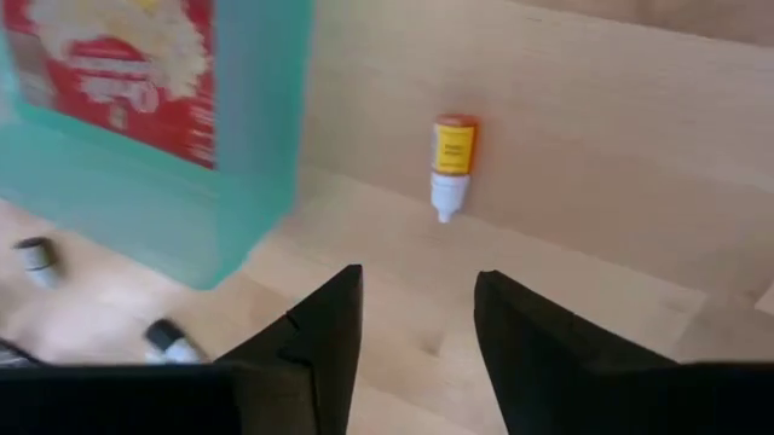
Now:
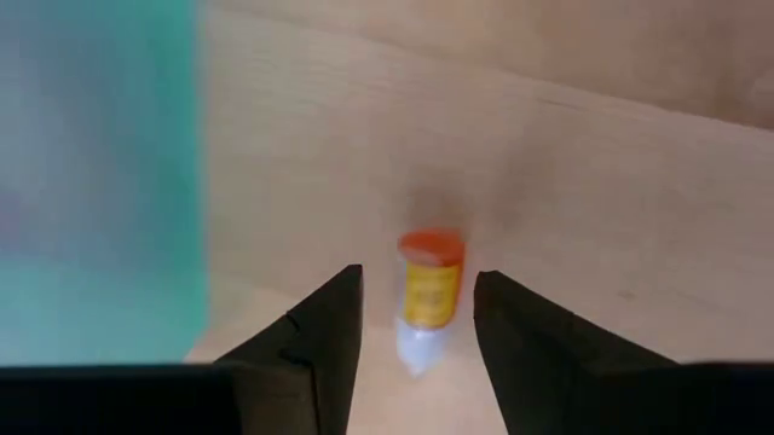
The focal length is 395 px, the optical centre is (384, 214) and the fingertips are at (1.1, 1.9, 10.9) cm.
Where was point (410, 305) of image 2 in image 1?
[441, 157]
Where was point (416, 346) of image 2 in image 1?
[445, 193]
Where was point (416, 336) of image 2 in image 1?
[445, 181]
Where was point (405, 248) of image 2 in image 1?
[439, 118]
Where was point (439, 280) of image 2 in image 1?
[461, 137]
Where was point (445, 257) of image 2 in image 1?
[466, 122]
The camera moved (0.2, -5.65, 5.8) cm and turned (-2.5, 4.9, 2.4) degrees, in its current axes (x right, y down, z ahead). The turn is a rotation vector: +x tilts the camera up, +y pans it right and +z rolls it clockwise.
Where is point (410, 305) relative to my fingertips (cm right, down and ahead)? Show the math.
Match in image 1: (441, 157)
Lens distortion: small
Corrected for the turn = (441, 157) rotated by (2.5, -4.9, -2.4) degrees = (404, 138)
Parallax in y = 138 - 305 = -167 px
Pixels from centre = 138 - 214 = -76 px
Depth = (focal length * move down - pixels from centre * move ahead) / parallax = (395 * (-5.65) - (-76) * 5.8) / (-167) = (-2231.75 - (-440.8)) / (-167) = -1790.95 / (-167) = 10.7 cm
Right of the camera = (x - centre x) * depth / focal length = (410 - 384) * 10.7 / 395 = 0.7 cm
Down from the camera = (y - centre y) * depth / focal length = (305 - 214) * 10.7 / 395 = 2.5 cm
Offset = (right, down, depth) - fingertips = (0.7, 2.5, 10.7) - (1.1, 1.9, 10.9) = (-0.4, 0.6, -0.2) cm
Is that point where the fingertips would close? yes
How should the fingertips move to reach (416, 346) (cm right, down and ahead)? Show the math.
Match in image 1: (445, 193)
Lens distortion: small
Corrected for the turn = (445, 193) rotated by (2.5, -4.9, -2.4) degrees = (410, 174)
Parallax in y = 174 - 346 = -172 px
Pixels from centre = 174 - 214 = -40 px
Depth = (focal length * move down - pixels from centre * move ahead) / parallax = (395 * (-5.65) - (-40) * 5.8) / (-172) = (-2231.75 - (-232)) / (-172) = -1999.75 / (-172) = 11.6 cm
Right of the camera = (x - centre x) * depth / focal length = (416 - 384) * 11.6 / 395 = 0.9 cm
Down from the camera = (y - centre y) * depth / focal length = (346 - 214) * 11.6 / 395 = 3.9 cm
Offset = (right, down, depth) - fingertips = (0.9, 3.9, 11.6) - (1.1, 1.9, 10.9) = (-0.2, 2.0, 0.7) cm
Is that point where the fingertips would close? no
